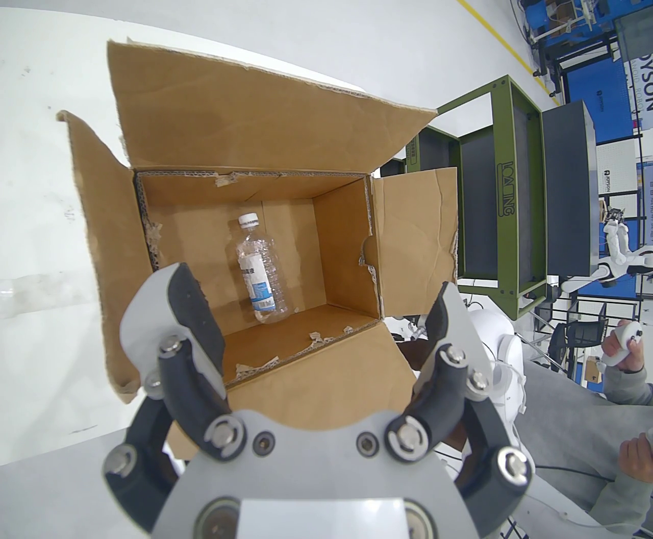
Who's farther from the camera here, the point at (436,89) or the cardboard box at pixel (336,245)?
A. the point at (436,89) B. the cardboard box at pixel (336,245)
A
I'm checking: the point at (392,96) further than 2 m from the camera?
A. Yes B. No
B
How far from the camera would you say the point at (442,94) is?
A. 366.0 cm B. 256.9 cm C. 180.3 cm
C
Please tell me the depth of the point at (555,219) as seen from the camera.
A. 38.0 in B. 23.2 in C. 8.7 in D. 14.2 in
A
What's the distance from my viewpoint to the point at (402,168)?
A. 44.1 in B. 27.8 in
A
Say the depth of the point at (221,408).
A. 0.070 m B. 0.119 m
A
